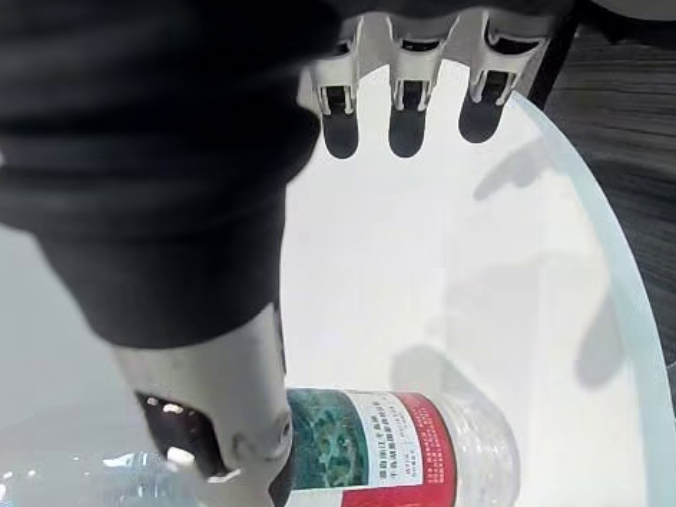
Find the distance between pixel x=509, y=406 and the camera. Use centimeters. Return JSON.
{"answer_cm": 18.5}
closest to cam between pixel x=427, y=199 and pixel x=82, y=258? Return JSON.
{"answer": "pixel x=82, y=258"}
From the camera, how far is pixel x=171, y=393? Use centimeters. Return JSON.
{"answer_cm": 6.2}
